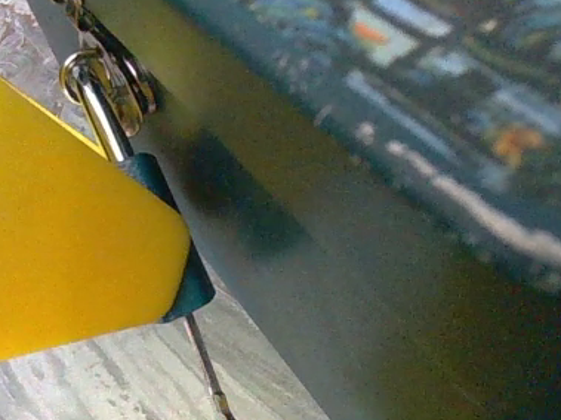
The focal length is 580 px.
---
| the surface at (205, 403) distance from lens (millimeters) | 141 |
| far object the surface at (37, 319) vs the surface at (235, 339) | surface at (235, 339) |
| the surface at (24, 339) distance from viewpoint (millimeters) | 62 |
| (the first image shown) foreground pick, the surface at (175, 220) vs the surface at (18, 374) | surface at (175, 220) |
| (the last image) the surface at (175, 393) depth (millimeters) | 145 |
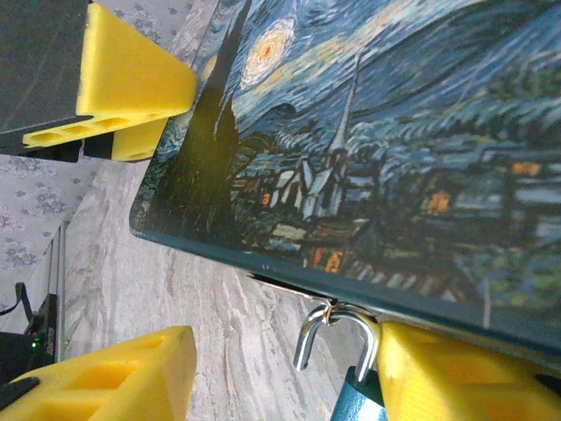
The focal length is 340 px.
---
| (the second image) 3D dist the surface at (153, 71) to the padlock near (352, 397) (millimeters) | 117 |
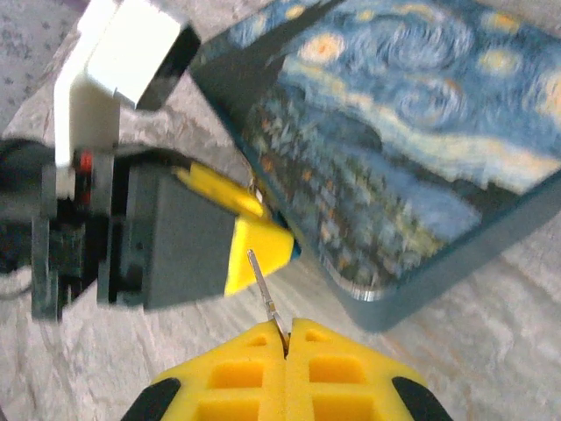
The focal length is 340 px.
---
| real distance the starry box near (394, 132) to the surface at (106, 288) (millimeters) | 139 |
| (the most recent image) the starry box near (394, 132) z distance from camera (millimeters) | 147 |
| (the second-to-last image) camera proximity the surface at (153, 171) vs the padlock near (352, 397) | padlock near (352, 397) |
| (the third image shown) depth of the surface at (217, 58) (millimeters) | 211 |
